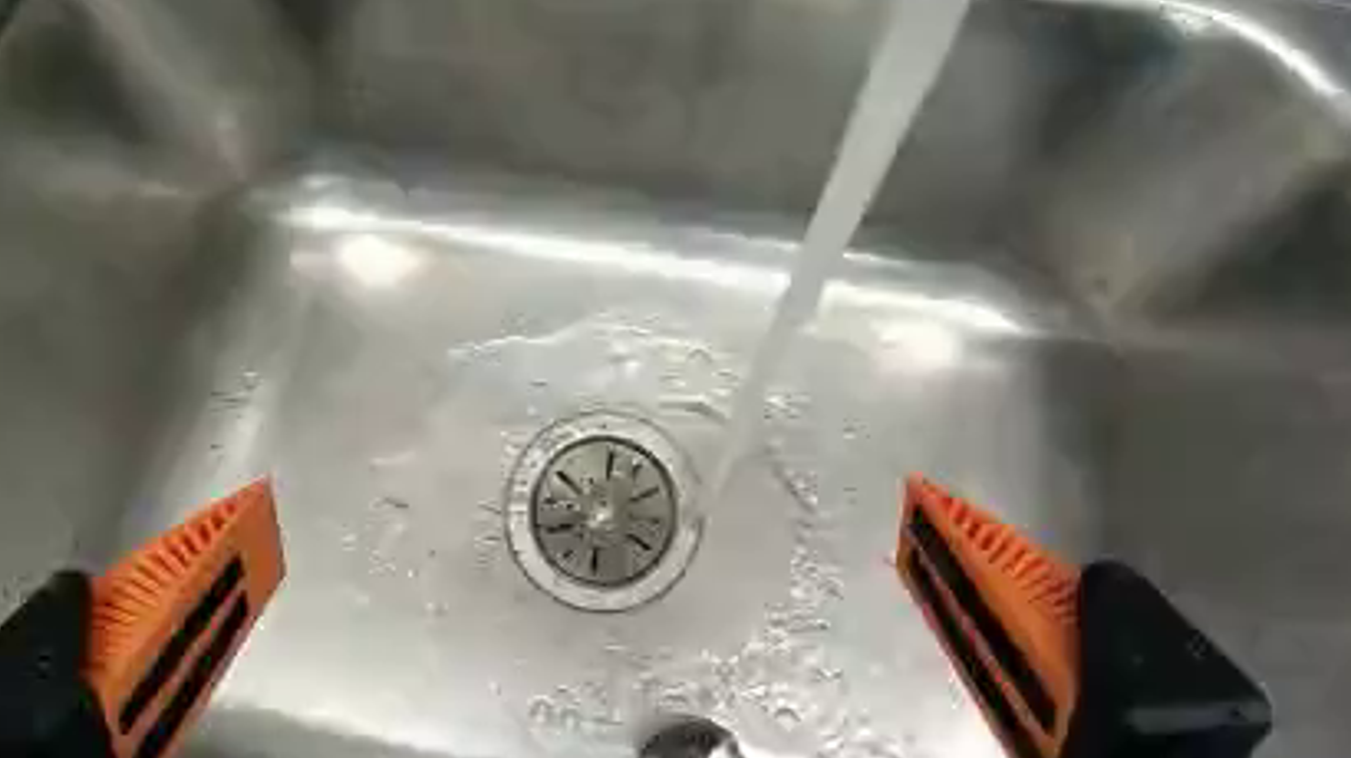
Edge to edge, the drain seen at (601, 486) spans 10cm.
The z-distance from the camera to the drain seen at (601, 486) is 45cm.
